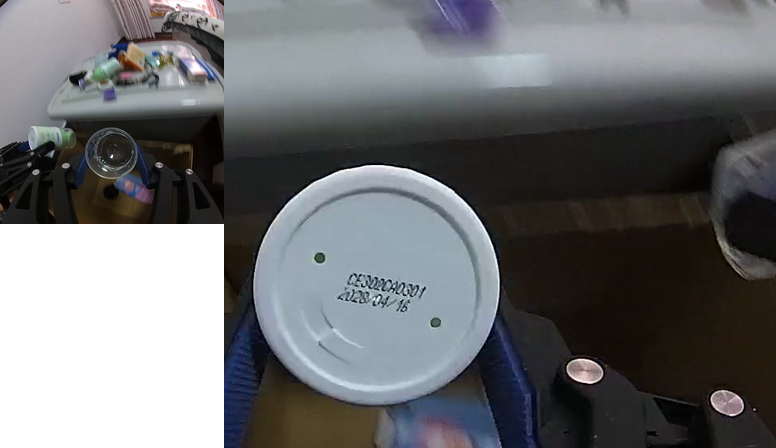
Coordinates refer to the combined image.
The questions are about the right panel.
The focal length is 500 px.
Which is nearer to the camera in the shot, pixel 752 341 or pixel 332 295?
pixel 332 295

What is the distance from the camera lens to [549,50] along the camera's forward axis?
0.931 ft

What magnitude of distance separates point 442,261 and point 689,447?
6.0 centimetres

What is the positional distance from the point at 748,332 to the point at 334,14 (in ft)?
1.17

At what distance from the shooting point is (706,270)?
383 mm

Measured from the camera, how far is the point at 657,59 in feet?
1.00

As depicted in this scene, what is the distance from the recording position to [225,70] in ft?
0.73

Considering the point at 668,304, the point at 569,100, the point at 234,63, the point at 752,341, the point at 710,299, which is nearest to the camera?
the point at 234,63

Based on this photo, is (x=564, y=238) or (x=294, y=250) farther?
(x=564, y=238)

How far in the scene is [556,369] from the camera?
0.295ft

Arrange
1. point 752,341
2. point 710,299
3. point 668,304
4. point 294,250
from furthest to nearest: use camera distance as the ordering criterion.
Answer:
1. point 668,304
2. point 710,299
3. point 752,341
4. point 294,250

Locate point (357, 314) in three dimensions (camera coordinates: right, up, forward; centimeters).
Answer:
(-2.6, -1.8, 9.2)

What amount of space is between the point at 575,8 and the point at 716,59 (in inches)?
4.40

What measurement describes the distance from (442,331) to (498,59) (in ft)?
0.68

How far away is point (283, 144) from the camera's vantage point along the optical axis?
0.22 metres

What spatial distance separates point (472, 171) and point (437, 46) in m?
0.09

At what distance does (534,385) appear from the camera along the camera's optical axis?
3.41 inches

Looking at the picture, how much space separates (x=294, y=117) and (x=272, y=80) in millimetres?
28

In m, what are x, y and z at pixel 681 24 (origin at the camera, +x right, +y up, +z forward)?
(0.142, 0.139, 0.335)

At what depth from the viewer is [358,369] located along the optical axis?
9.0 centimetres

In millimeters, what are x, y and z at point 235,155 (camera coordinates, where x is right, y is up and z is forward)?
(-127, 32, 216)

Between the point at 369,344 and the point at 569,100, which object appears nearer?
the point at 369,344

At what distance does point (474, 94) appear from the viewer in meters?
0.25
